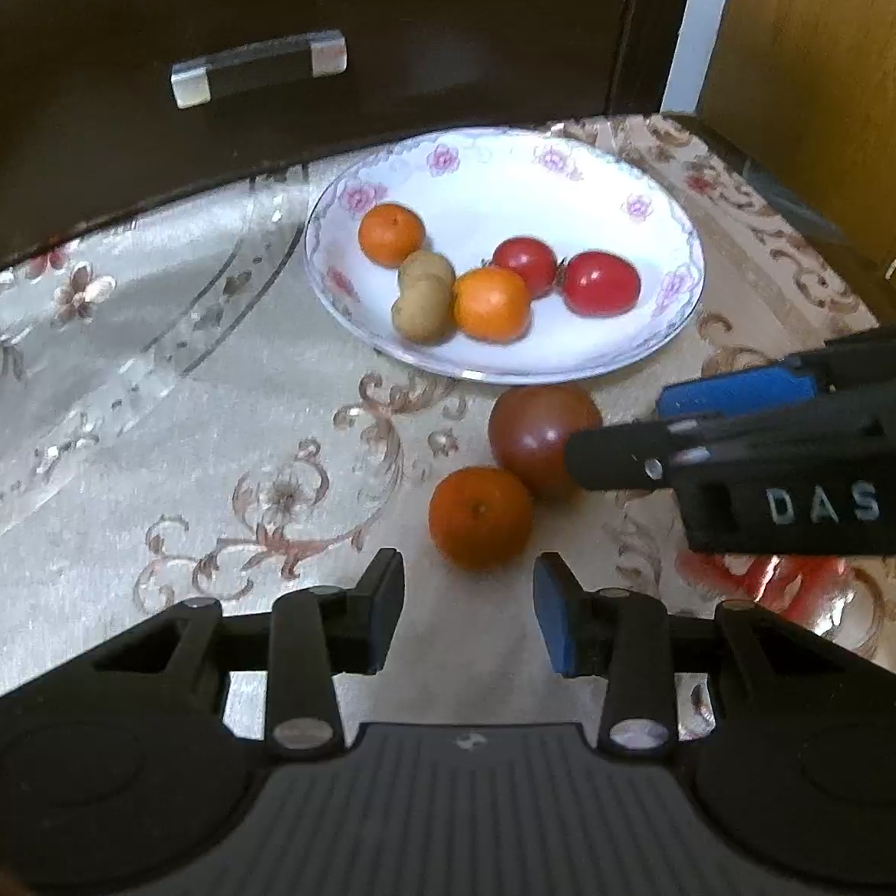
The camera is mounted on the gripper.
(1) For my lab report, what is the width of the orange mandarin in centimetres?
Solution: Around 3.5 centimeters across.
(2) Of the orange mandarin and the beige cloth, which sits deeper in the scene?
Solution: The beige cloth is deeper.
